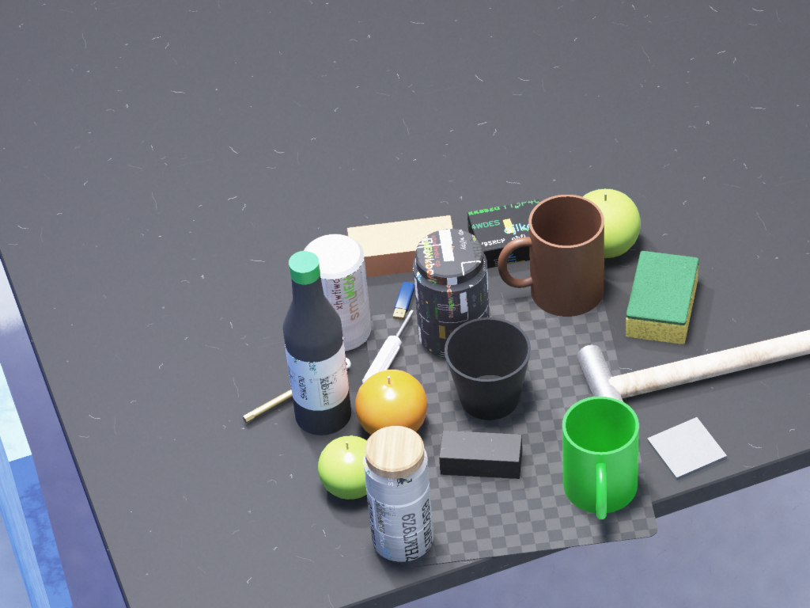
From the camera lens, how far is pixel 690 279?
8.399ft

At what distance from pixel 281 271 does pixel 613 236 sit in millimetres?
375

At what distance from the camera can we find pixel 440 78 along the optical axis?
2863 mm

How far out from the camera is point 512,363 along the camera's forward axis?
8.206 feet

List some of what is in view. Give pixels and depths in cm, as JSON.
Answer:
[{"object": "tile", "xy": [686, 448], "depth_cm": 244.0}, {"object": "mug", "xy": [562, 256], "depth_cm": 251.3}]

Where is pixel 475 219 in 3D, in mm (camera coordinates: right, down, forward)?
(79, -94, 2652)

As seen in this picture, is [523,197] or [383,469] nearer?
[383,469]

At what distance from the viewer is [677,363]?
8.176 feet

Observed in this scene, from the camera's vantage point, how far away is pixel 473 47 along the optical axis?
9.512 feet

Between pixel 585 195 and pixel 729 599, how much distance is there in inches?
28.85

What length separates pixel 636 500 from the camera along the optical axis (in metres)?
2.403

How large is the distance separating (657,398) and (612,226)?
21.1 cm

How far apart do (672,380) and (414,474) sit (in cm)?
35.4

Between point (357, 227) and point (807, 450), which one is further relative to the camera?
point (357, 227)

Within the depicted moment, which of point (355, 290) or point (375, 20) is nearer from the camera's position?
point (355, 290)

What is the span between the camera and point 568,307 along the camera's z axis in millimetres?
2571

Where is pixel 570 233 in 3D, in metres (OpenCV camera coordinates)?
(0.182, -0.078, 2.597)

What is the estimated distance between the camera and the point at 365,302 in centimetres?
253.5
